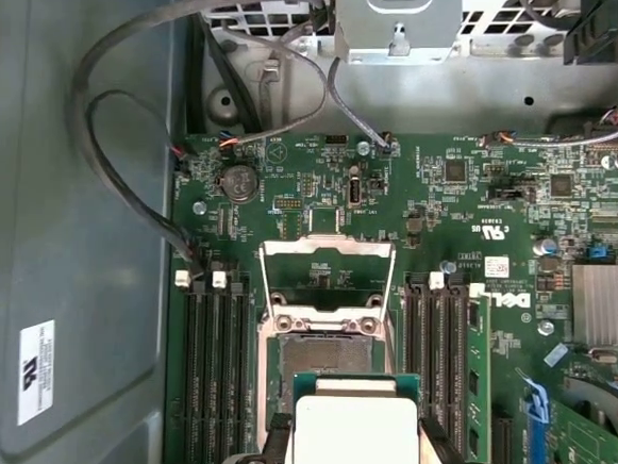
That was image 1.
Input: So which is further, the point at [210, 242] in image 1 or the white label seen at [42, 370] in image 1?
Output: the point at [210, 242] in image 1
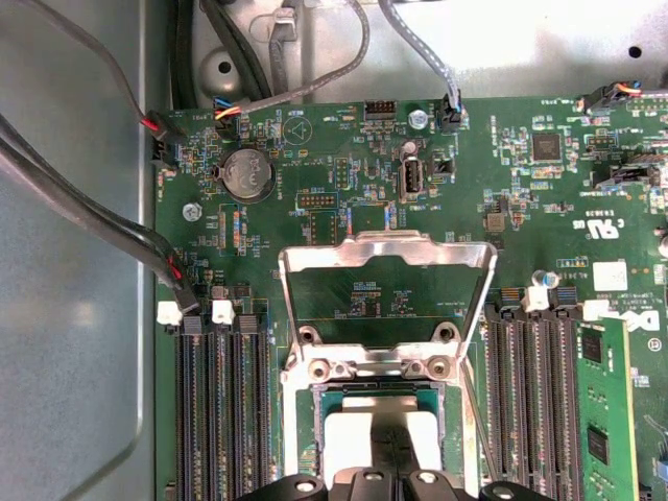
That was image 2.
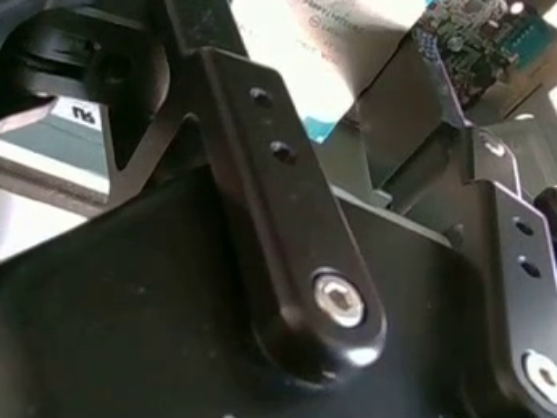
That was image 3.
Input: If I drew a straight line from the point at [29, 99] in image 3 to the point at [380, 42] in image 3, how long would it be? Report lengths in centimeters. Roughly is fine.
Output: 7 centimetres
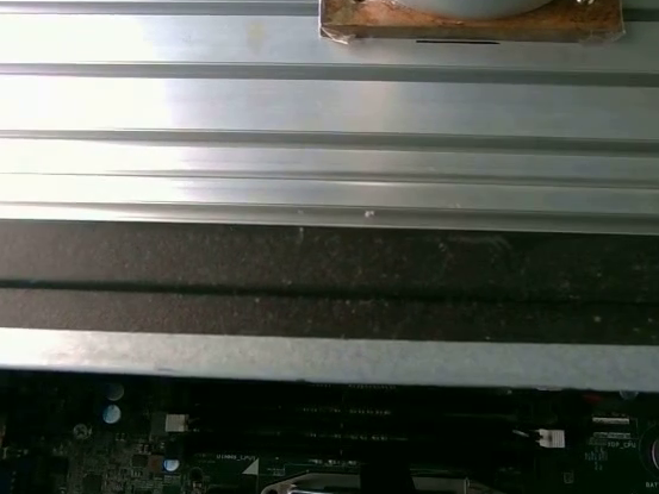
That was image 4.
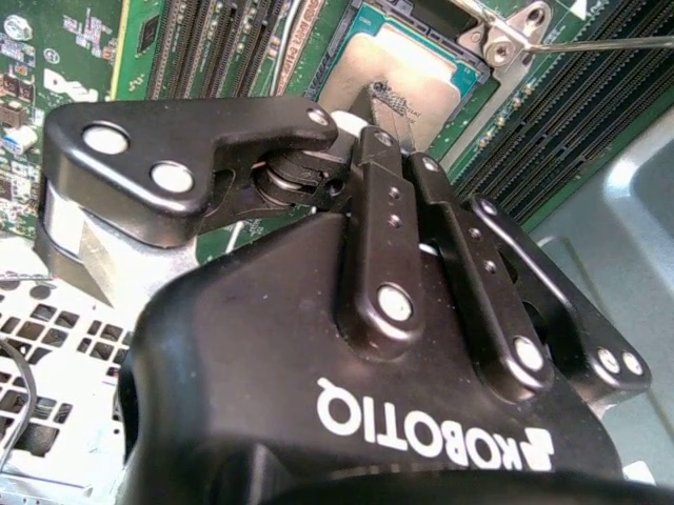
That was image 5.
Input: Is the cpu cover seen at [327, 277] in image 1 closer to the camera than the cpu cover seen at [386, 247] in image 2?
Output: no
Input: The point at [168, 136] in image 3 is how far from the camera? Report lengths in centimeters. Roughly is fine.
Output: 9 centimetres
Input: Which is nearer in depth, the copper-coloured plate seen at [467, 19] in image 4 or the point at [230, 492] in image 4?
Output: the point at [230, 492] in image 4
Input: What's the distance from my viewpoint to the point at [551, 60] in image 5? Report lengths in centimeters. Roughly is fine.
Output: 14 centimetres
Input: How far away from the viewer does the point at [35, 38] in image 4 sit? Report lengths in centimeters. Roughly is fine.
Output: 26 centimetres
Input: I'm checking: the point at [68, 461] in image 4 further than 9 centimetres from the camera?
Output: yes
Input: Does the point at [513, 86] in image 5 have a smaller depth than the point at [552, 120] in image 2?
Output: yes
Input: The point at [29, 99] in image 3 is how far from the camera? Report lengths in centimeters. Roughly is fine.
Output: 9 centimetres
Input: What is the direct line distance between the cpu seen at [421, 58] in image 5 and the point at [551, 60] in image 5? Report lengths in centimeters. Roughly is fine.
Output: 4 centimetres
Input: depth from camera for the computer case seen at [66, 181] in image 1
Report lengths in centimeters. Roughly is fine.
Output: 15 centimetres
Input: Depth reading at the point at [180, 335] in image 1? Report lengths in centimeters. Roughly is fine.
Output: 24 centimetres
